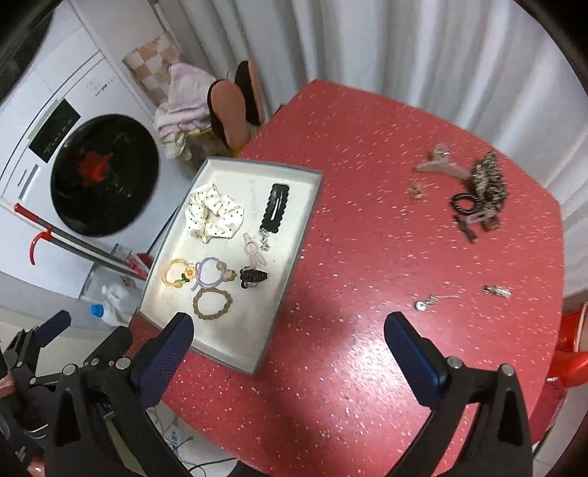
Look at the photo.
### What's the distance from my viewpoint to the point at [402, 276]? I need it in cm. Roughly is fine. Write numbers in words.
Twenty-eight centimetres.

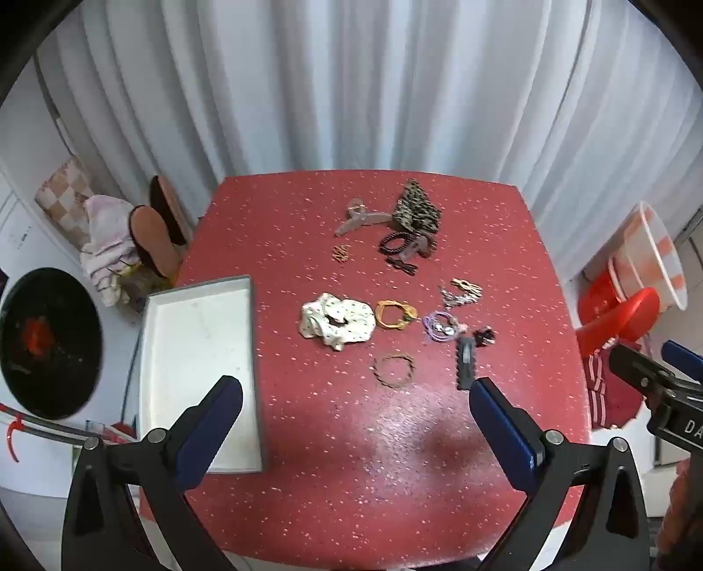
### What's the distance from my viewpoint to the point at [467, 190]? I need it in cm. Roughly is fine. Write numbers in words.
Fifty-seven centimetres.

